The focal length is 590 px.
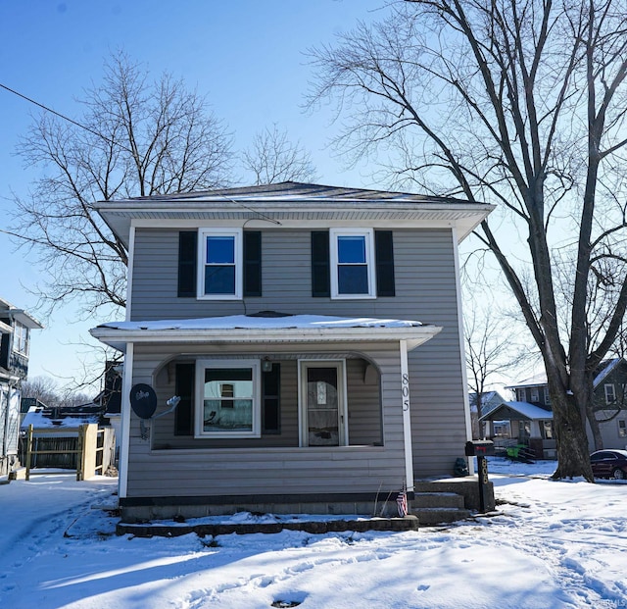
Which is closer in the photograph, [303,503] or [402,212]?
[303,503]

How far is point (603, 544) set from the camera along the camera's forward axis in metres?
6.96

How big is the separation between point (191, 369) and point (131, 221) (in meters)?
3.02

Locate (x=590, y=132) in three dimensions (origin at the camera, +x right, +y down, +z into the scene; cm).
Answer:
(751, -465, 1592)

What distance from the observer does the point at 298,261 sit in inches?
446

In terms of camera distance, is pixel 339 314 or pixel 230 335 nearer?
pixel 230 335

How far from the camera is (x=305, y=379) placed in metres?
11.0

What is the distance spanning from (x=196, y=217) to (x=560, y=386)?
32.8ft

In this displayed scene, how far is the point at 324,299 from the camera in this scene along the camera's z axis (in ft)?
36.7

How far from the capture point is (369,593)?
215 inches

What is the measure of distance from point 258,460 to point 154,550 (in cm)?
223

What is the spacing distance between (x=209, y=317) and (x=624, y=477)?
1981cm

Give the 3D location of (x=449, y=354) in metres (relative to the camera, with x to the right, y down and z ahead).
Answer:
(2.55, 0.94, 11.03)

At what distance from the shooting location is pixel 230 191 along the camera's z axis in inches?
509

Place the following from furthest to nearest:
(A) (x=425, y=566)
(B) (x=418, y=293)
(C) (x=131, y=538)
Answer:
(B) (x=418, y=293) > (C) (x=131, y=538) > (A) (x=425, y=566)

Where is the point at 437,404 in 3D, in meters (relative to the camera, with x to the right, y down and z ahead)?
(2.28, 1.84, 10.80)

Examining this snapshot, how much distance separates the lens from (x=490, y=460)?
35.9 meters

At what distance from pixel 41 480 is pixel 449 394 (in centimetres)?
1188

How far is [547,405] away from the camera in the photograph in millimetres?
41062

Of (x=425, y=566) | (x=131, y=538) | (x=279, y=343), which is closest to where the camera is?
(x=425, y=566)

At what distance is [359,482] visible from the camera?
8961 millimetres

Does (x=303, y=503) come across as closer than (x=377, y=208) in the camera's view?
Yes

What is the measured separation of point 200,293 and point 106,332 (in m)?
2.48
